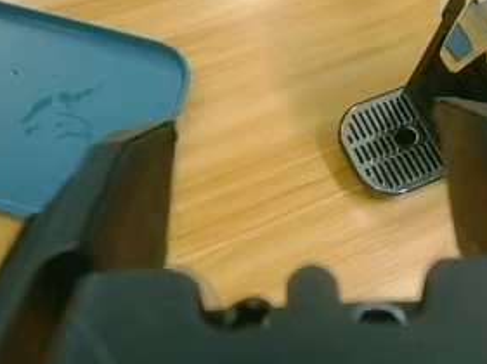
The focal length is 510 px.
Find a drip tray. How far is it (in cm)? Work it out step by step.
Location: (389, 146)
Endpoints: (373, 100), (407, 190)
Apparent size = sqrt((407 - 373)^2 + (190 - 100)^2) = 96 px
True size ≈ 8.0 cm
Distance = focal length * true size / apparent size = 510 * 8.0 / 96 = 42.5 cm
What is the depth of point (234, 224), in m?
0.394
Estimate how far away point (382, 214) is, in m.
0.412
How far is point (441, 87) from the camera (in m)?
0.380
